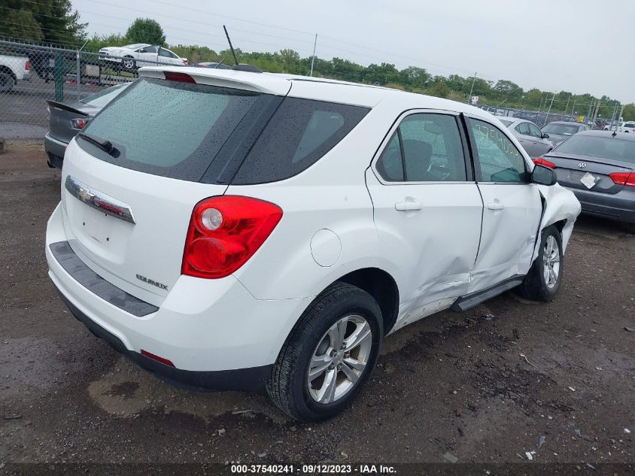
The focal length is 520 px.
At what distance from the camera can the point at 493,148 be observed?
3827 mm

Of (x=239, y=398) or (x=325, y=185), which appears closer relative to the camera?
(x=325, y=185)

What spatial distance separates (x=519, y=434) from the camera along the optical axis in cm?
294

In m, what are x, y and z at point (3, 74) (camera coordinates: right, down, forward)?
(-7.19, -3.74, 11.96)

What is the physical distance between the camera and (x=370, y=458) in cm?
263

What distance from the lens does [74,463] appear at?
2407 mm

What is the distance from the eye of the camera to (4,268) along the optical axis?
14.4ft

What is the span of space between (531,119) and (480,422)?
96.8 ft

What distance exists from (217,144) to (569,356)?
10.3ft

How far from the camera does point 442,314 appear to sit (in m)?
4.44

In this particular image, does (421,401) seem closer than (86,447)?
No

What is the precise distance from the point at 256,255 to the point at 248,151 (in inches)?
18.4

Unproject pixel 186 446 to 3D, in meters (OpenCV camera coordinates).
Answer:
(-0.65, 1.03, 2.58)

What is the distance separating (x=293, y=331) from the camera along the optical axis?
2.48 m

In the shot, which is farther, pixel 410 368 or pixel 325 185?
pixel 410 368

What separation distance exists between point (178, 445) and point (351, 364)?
99 centimetres

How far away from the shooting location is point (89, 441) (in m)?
2.55

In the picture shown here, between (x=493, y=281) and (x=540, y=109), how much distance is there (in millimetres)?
39384

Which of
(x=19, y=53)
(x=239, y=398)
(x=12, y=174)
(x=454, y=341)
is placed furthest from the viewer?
(x=19, y=53)

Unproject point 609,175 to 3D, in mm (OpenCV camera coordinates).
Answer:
(4137, -884, 7398)

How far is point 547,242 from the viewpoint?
15.7ft

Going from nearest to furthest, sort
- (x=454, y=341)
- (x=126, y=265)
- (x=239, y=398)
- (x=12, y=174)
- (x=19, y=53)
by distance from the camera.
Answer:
1. (x=126, y=265)
2. (x=239, y=398)
3. (x=454, y=341)
4. (x=12, y=174)
5. (x=19, y=53)

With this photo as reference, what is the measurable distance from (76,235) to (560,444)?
2882 millimetres
